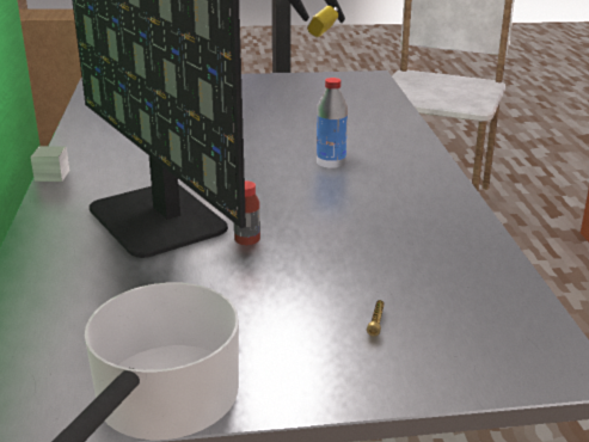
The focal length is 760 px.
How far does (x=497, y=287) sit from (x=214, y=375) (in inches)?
18.78

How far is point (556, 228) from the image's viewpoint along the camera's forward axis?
2807 mm

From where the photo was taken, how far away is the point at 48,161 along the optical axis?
4.607 ft

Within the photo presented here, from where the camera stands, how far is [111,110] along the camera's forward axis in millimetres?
1331

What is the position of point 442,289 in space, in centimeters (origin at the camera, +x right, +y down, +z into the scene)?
(21.6, 10.0, 110.0)

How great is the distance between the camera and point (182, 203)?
1.323 meters

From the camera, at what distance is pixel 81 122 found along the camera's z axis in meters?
1.699

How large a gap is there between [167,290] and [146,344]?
7.9cm

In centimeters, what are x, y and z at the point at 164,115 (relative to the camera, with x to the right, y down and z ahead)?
(-19.5, -15.8, 113.9)

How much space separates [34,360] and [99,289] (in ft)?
0.540

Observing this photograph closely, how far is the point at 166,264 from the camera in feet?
3.816

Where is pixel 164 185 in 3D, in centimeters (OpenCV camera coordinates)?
(-21.1, -5.8, 124.1)

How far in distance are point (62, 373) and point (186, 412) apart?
200 millimetres

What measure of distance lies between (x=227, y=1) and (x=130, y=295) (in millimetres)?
370

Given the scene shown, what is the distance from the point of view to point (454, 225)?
1.274 meters

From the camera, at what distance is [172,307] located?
0.955 metres

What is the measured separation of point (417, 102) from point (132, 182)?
1.503 metres

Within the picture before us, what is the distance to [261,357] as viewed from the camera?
964 mm
